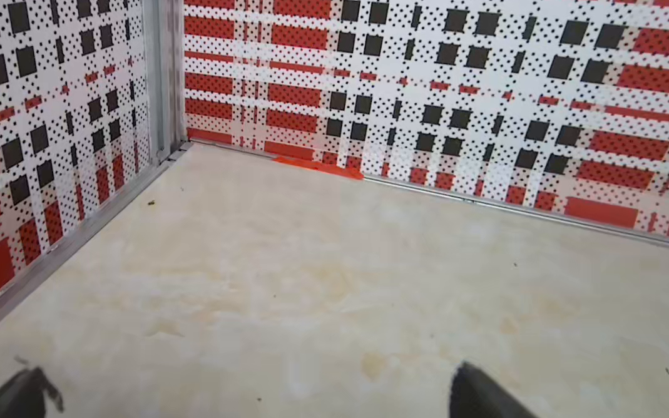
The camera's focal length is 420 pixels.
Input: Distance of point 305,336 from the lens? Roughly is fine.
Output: 31 cm
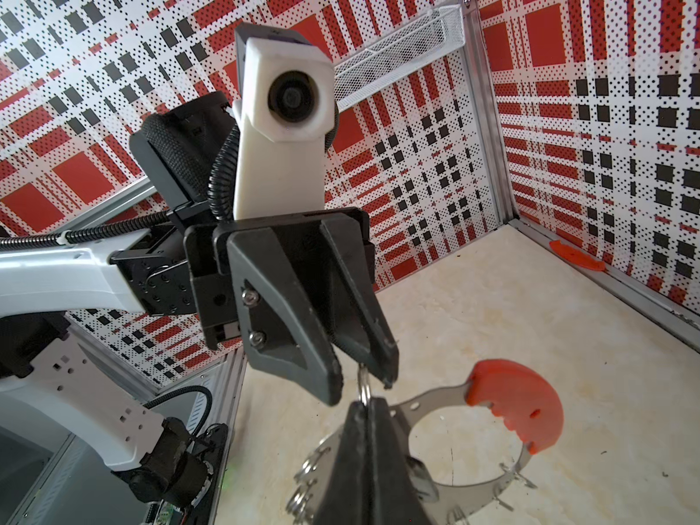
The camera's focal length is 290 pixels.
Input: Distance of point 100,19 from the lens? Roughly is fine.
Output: 48 cm
